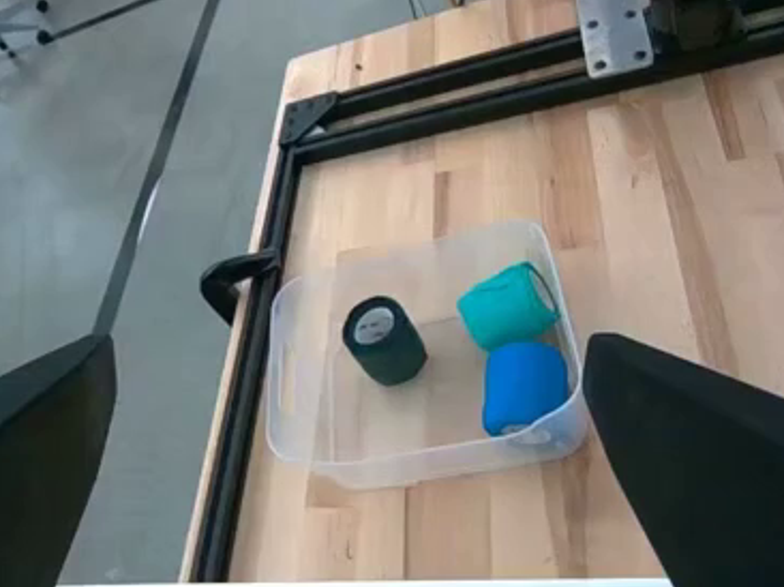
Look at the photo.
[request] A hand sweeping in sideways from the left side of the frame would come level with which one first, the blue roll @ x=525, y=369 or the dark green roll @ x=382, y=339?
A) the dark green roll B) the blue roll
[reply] A
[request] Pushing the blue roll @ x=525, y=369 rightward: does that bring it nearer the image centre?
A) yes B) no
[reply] B
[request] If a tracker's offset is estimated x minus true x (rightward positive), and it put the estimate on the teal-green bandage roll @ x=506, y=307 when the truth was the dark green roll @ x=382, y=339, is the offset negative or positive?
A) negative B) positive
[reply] B
